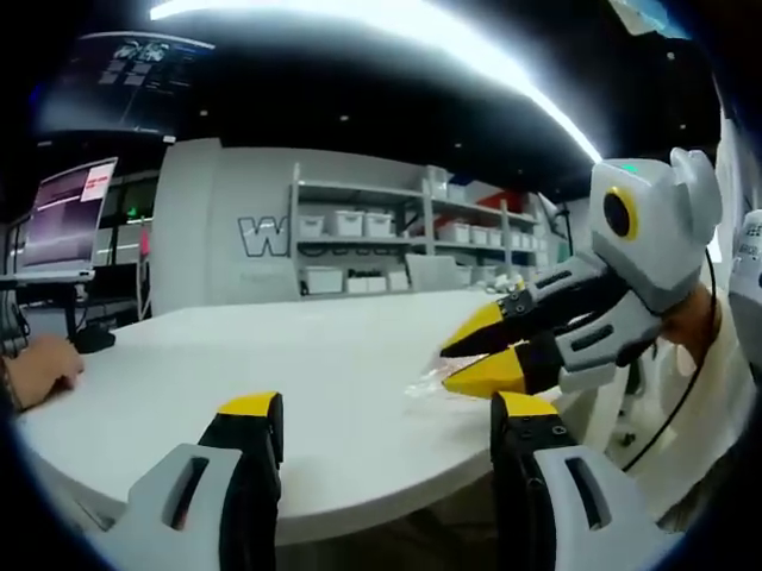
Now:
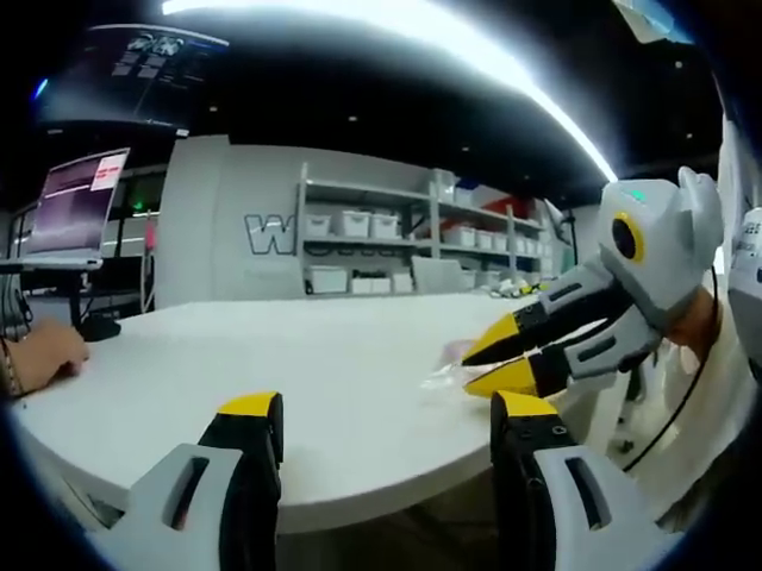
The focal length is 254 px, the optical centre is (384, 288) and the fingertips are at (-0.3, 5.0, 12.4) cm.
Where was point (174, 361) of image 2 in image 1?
[168, 369]
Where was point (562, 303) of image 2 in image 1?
[551, 291]
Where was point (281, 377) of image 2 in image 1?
[278, 379]
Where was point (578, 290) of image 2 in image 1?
[568, 278]
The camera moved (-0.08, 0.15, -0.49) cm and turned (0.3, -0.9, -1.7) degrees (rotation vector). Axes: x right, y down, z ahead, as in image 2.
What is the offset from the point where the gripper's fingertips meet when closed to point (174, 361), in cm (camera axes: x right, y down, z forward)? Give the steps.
Same point in image 1: (168, 369)
Lens distortion: too large to triangulate
Estimated depth ≈ 20.5 cm
Right of the camera ≈ -23.8 cm
Down from the camera ≈ 8.3 cm
From the fingertips = (right, down, depth) - fingertips = (-23.8, 8.3, 20.5) - (-0.3, 5.0, 12.4) = (-23.5, 3.3, 8.1) cm
Between the fingers? no
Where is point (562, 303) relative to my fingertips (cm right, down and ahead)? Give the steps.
Same point in image 1: (551, 291)
Lens distortion: too large to triangulate
Estimated depth ≈ 13.6 cm
Right of the camera ≈ 11.6 cm
Down from the camera ≈ 1.0 cm
From the fingertips = (right, down, depth) - fingertips = (11.6, 1.0, 13.6) - (-0.3, 5.0, 12.4) = (11.9, -4.0, 1.2) cm
Between the fingers? no
